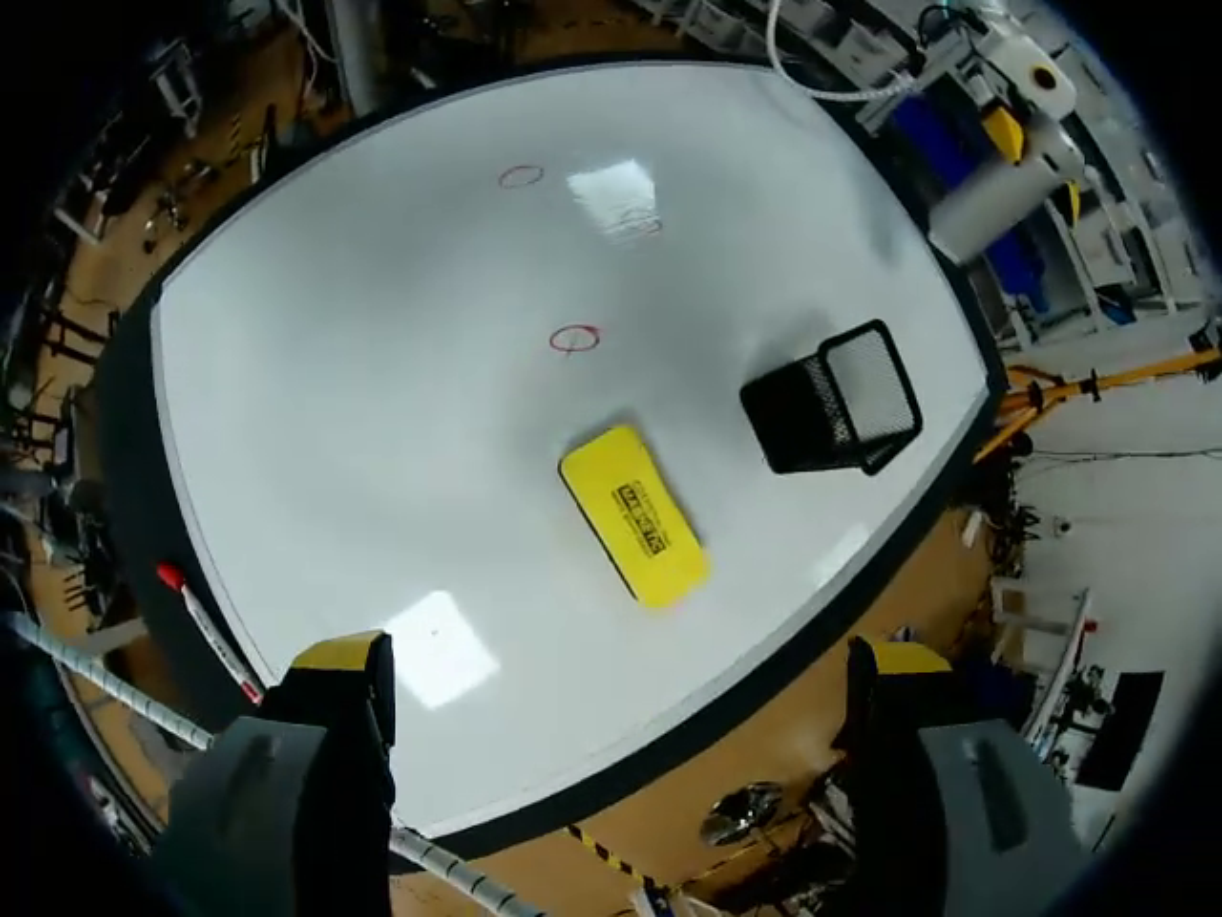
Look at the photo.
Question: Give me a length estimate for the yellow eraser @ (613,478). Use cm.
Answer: Approx. 10.7 centimetres.

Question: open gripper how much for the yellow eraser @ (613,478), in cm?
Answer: Approx. 4.9 centimetres.

